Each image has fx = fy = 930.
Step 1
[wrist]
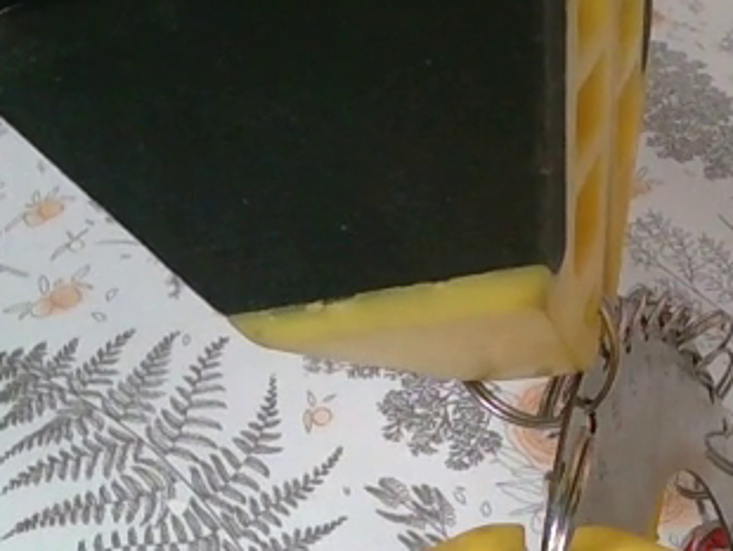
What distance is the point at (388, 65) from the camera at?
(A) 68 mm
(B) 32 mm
(A) 68 mm
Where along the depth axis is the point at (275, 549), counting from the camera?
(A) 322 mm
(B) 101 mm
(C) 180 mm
(A) 322 mm
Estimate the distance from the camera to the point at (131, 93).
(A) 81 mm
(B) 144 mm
(A) 81 mm
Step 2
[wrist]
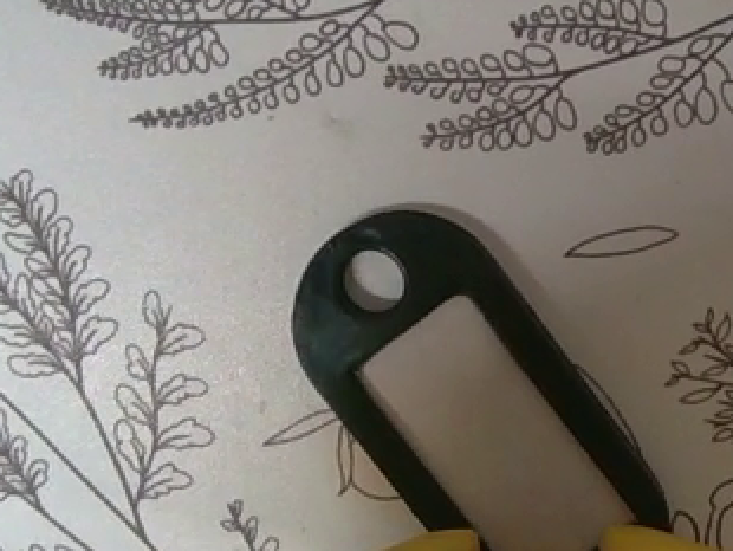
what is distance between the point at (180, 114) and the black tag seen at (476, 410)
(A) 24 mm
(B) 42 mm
(B) 42 mm
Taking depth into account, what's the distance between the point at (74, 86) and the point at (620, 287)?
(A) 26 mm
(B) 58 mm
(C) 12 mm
(B) 58 mm
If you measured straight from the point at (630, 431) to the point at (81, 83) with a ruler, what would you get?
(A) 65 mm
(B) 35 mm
(A) 65 mm
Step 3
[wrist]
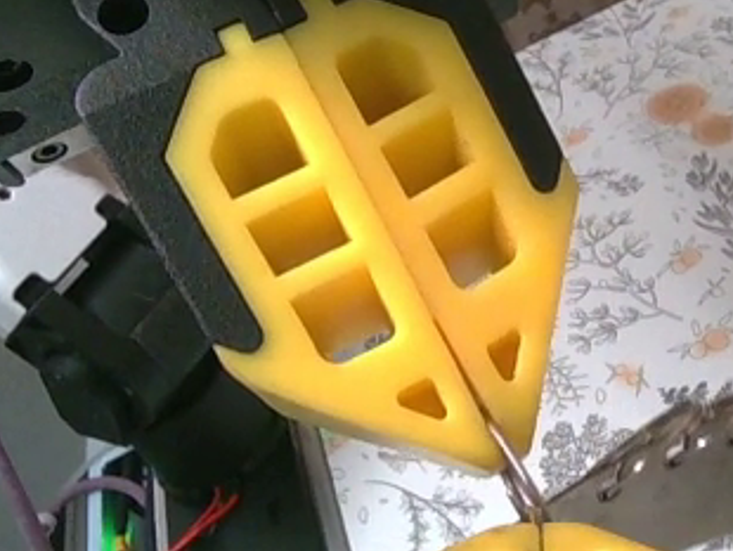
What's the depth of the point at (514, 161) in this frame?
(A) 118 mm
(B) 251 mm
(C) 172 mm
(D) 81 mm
(A) 118 mm
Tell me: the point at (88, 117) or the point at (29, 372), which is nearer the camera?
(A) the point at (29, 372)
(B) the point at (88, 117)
(B) the point at (88, 117)
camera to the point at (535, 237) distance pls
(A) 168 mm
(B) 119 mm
(B) 119 mm
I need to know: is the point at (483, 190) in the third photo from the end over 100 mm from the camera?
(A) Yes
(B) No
(B) No
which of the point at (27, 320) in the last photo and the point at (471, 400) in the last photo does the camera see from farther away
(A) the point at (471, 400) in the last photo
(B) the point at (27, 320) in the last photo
(B) the point at (27, 320) in the last photo
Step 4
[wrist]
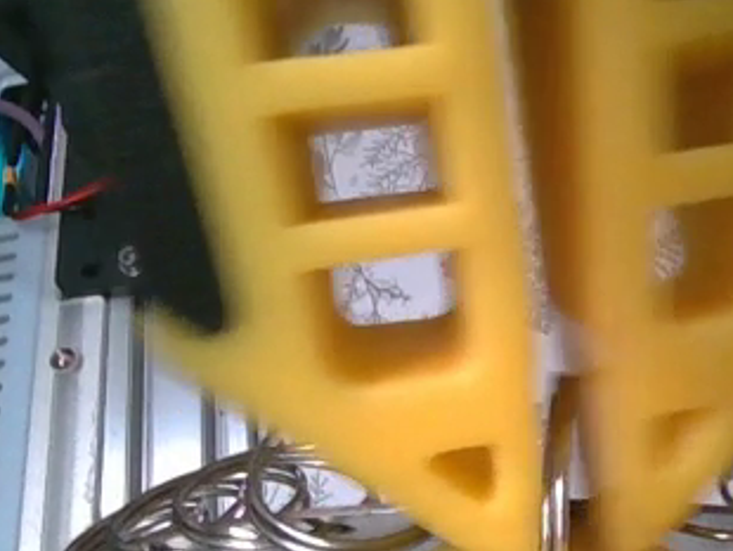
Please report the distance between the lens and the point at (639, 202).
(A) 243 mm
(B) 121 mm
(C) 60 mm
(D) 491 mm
(C) 60 mm
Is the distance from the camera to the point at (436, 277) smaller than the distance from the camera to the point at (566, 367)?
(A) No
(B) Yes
(A) No
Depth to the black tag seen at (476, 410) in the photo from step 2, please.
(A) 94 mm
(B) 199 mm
(A) 94 mm
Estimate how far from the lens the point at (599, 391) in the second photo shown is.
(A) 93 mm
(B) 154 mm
(A) 93 mm
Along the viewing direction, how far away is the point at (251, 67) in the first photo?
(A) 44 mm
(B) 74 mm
(B) 74 mm
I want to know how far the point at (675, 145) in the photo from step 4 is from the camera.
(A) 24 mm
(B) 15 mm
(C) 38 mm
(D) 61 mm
(D) 61 mm
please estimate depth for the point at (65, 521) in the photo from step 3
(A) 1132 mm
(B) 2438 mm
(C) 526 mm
(C) 526 mm
